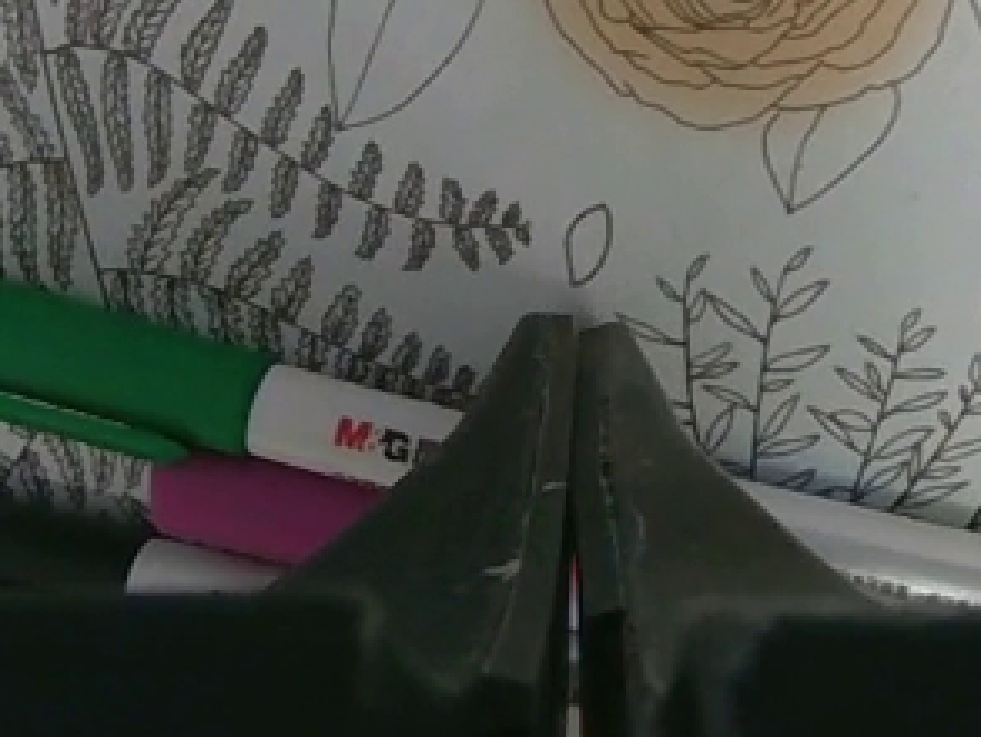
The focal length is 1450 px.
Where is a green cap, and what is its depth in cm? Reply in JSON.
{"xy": [35, 360], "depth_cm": 15.3}
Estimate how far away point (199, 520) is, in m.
0.15
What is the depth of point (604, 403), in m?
0.12
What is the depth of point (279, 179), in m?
0.15
